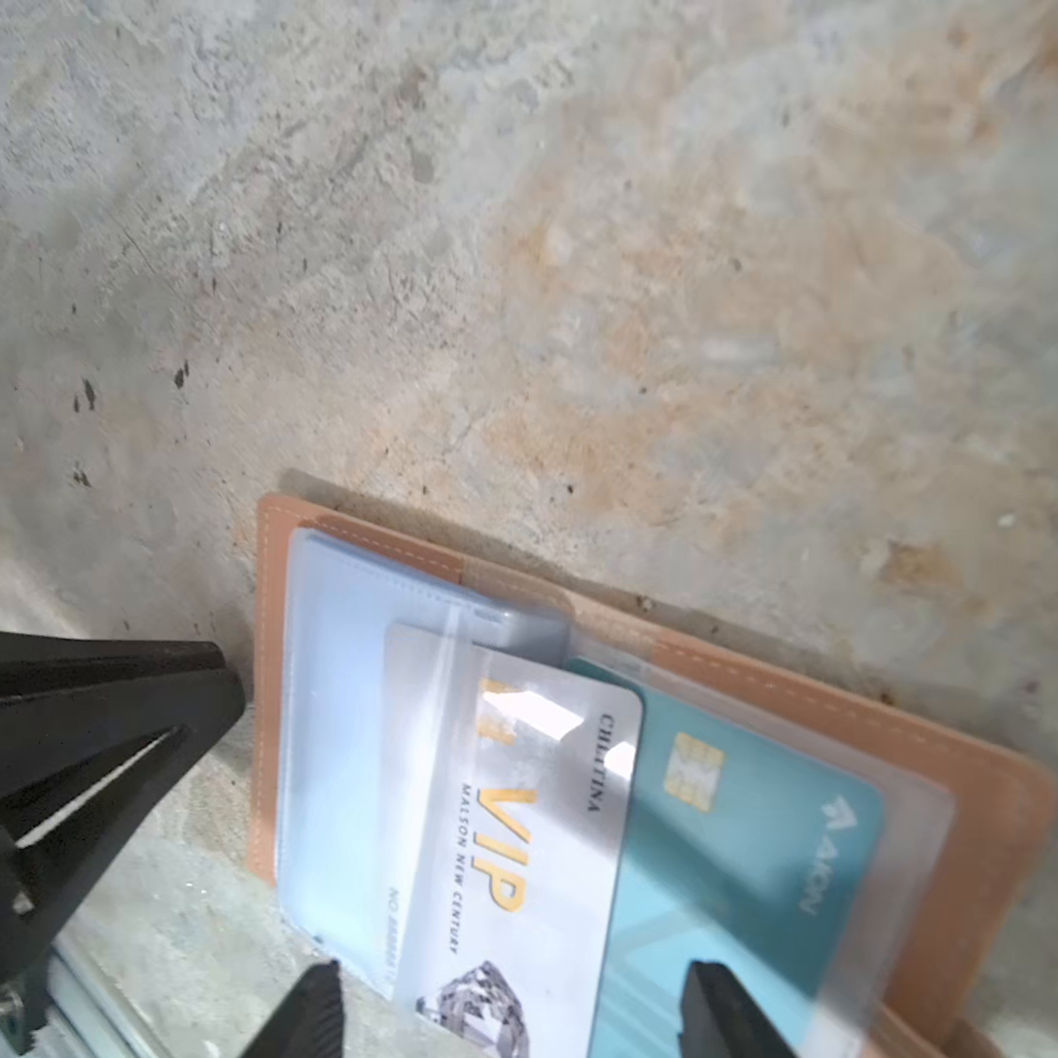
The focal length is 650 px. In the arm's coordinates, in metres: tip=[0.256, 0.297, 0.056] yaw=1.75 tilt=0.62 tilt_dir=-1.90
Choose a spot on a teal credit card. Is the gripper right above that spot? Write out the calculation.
Teal credit card: at (740, 839)
Where the gripper would land: (614, 878)
Error right in the image ≈ 0.022 m
Error up in the image ≈ 0.013 m
Image right, in the arm's axes = (cos(yaw), sin(yaw)) = (cos(1.75), sin(1.75)) = (-0.178, 0.984)
Image up, in the arm's axes = (-sin(yaw), cos(yaw)) = (-0.984, -0.178)
Move = error right × image right + error up × image up = 0.022 × (-0.178, 0.984) + 0.013 × (-0.984, -0.178) = (-0.017, 0.019) m
New position = tip + move = (0.256, 0.297) + (-0.017, 0.019) = (0.239, 0.316) m
Distance to move = √((-0.017)² + 0.019²) = 0.025 m
Lined up (within 0.02 m)? 0.025 ≥ 0.02, so no
